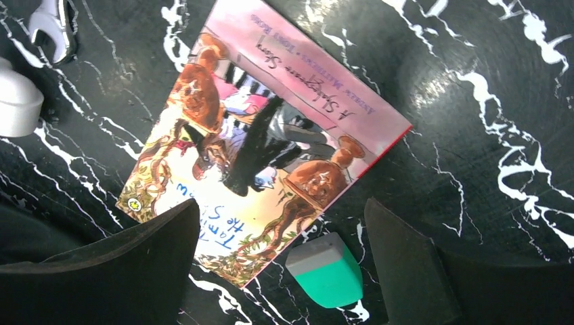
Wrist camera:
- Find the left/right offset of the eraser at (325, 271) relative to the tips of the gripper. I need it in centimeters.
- Right 3.5cm.
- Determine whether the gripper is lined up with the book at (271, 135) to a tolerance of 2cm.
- Yes.
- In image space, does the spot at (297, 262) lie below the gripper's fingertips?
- Yes.
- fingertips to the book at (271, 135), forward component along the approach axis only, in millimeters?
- 54mm.
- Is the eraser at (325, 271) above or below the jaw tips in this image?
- Below.
